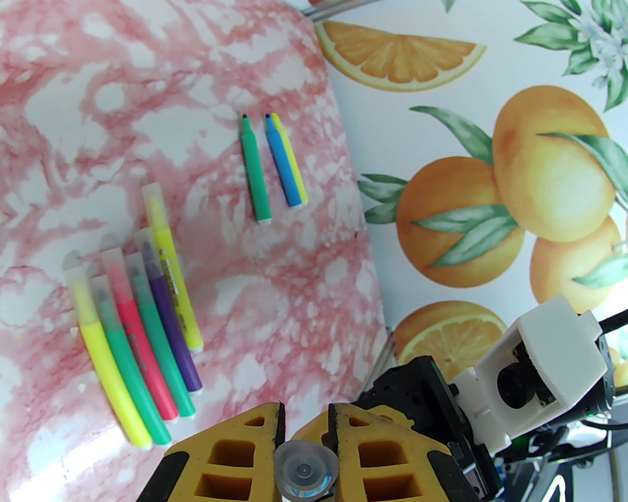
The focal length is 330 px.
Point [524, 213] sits 52.9 cm from the camera.
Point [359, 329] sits 56.2 cm from the camera.
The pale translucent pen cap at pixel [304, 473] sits 6.1 cm from the camera.
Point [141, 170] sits 22.2 cm from the camera.
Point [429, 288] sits 66.5 cm from the camera.
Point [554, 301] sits 9.3 cm from the camera.
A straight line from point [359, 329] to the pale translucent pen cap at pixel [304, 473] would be 51.7 cm long.
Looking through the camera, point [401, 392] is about 14.6 cm away.
